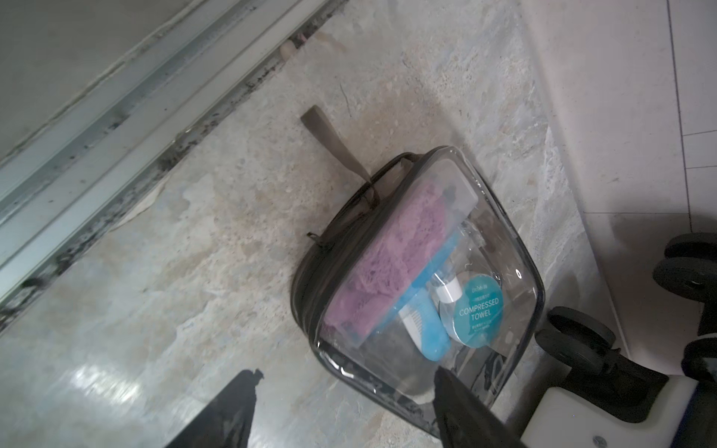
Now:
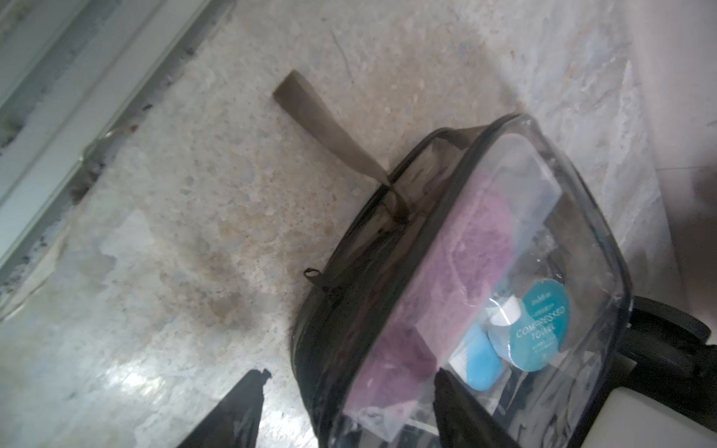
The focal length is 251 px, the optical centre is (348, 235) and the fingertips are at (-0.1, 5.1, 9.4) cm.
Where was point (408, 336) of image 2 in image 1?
[372, 275]
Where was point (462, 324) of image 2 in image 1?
[410, 274]
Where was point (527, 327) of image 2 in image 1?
[468, 309]
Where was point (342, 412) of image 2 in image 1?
[323, 319]
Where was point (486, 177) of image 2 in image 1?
[428, 183]
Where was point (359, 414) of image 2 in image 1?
[336, 324]
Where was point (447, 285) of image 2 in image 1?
[400, 246]
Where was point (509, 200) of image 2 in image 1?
[443, 200]
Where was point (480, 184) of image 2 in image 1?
[424, 187]
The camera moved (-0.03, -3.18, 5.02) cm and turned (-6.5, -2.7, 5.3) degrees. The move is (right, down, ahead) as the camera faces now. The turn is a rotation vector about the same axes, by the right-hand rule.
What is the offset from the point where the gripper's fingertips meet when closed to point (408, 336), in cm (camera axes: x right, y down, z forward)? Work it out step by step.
Match in image 1: (372, 275)
Lens distortion: small
Without the rotation = (372, 275) rotated by (6.5, 2.7, -5.3) degrees = (386, 243)
Disparity in y = 243 - 336 = -93 px
Pixels from centre = 243 - 235 = 8 px
Depth = (focal length × move down - pixels from centre × move ahead) / disparity = (251 × (-3.18) - 8 × 5.02) / (-93) = (-798.18 - 40.16) / (-93) = -838.34 / (-93) = 9.0 cm
Right of the camera ≈ 2.2 cm
Down from the camera ≈ 3.4 cm
From the fingertips = (right, down, depth) - fingertips = (2.2, 3.4, 9.0) - (-0.1, 5.1, 9.4) = (2.3, -1.7, -0.4) cm
Between the fingers? maybe
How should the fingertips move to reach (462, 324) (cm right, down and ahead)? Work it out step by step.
Match in image 1: (410, 274)
Lens distortion: small
Without the rotation = (410, 274) rotated by (6.5, 2.7, -5.3) degrees = (424, 239)
Disparity in y = 239 - 324 = -85 px
Pixels from centre = 239 - 235 = 4 px
Depth = (focal length × move down - pixels from centre × move ahead) / disparity = (251 × (-3.18) - 4 × 5.02) / (-85) = (-798.18 - 20.08) / (-85) = -818.26 / (-85) = 9.6 cm
Right of the camera ≈ 4.4 cm
Down from the camera ≈ 3.2 cm
From the fingertips = (right, down, depth) - fingertips = (4.4, 3.2, 9.6) - (-0.1, 5.1, 9.4) = (4.5, -1.9, 0.2) cm
Between the fingers? maybe
